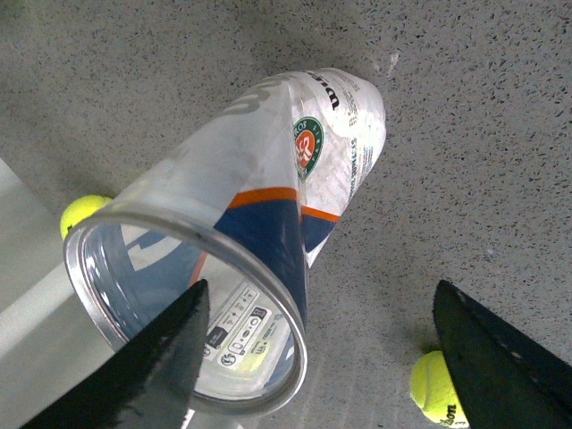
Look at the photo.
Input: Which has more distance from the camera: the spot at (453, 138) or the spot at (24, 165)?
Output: The spot at (24, 165)
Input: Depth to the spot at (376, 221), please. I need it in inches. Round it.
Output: 12 inches
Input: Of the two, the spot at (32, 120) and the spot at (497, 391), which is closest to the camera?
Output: The spot at (497, 391)
